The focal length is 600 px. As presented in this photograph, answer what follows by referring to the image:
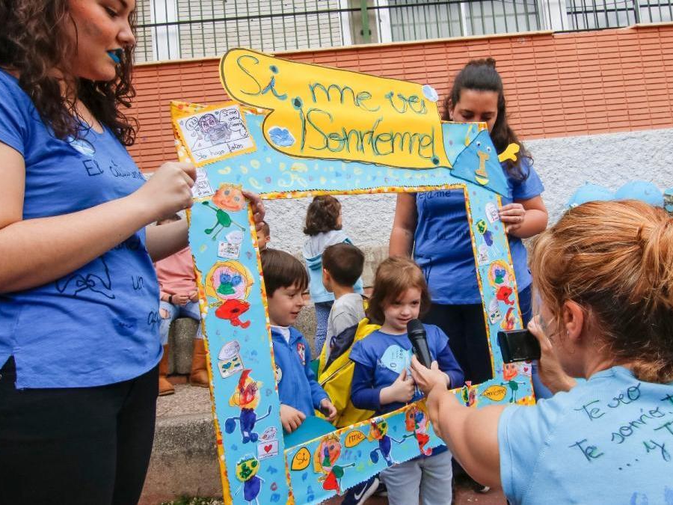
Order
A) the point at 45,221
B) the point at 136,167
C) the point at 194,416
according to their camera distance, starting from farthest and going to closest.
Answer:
1. the point at 194,416
2. the point at 136,167
3. the point at 45,221

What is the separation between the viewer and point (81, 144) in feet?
4.20

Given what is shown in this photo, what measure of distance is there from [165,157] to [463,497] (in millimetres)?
4750

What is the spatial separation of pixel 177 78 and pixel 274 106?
4.94 metres

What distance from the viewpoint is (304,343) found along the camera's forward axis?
2.60m

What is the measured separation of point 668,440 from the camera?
40.7 inches

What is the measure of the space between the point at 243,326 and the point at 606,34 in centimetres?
638

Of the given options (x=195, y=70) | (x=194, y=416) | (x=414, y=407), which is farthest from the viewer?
(x=195, y=70)

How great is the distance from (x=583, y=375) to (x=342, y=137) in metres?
1.16

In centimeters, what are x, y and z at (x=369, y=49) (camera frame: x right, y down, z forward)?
(36, -218, 645)

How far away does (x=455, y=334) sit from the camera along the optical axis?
8.29 feet

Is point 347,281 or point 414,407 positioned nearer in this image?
point 414,407

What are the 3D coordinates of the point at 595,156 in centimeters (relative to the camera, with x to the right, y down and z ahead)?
(285, -105, 646)

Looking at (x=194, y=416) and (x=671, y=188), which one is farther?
(x=671, y=188)

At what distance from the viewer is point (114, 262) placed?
50.5 inches

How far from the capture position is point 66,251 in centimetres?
112

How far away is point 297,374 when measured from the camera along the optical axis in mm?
2306

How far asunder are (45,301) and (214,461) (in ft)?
7.05

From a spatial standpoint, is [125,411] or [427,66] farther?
[427,66]

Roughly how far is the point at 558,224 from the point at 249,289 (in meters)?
0.88

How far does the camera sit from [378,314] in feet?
8.41

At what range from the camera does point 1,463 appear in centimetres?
109

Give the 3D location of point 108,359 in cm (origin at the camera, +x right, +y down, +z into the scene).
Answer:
(-44, 21, 120)
